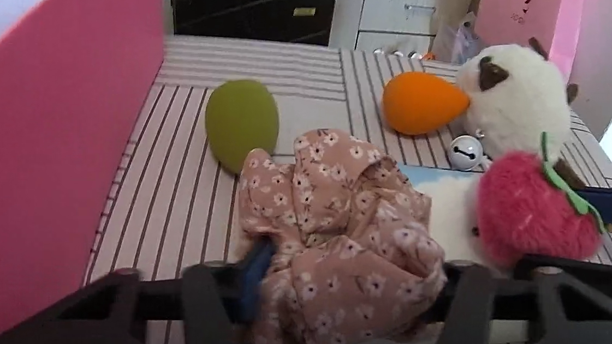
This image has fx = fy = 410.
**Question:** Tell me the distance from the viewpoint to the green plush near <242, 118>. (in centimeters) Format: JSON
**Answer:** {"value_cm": 19.3}

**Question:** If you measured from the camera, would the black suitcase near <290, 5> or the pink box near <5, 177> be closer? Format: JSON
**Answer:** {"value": "pink box"}

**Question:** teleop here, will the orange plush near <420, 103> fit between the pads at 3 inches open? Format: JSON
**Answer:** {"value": true}

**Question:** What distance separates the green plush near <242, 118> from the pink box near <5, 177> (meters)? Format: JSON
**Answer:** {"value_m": 0.119}

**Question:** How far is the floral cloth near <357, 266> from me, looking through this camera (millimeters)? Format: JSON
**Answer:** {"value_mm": 100}

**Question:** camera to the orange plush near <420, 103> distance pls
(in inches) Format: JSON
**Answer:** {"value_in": 9.1}

